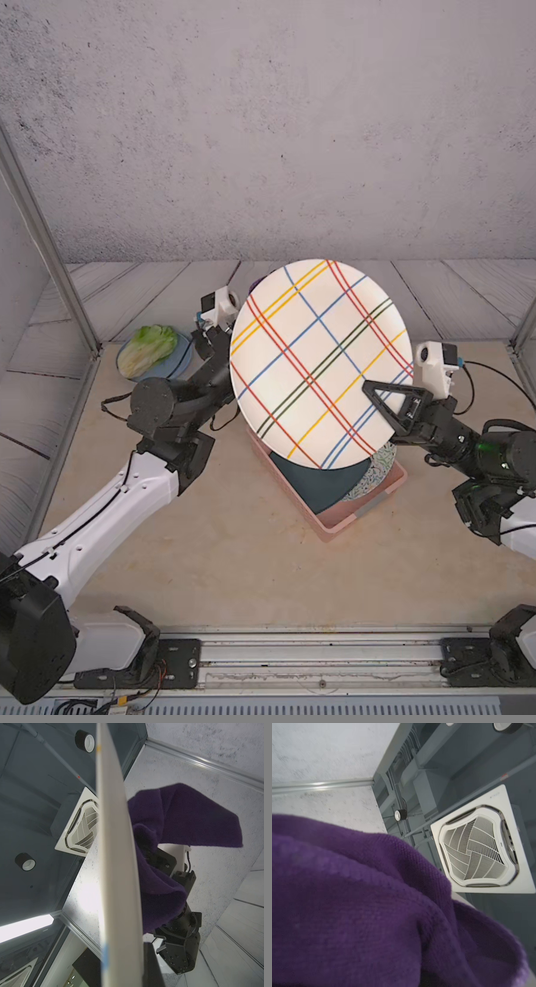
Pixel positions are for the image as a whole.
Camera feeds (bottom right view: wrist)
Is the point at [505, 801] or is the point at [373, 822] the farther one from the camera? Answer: The point at [505, 801].
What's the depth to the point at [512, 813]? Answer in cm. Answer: 120 cm.
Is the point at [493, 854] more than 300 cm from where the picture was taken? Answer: No.
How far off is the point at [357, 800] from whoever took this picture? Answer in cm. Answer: 75 cm.
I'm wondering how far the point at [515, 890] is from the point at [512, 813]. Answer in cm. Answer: 59 cm.
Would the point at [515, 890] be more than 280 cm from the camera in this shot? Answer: No.
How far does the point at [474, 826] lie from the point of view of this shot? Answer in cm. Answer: 140 cm.
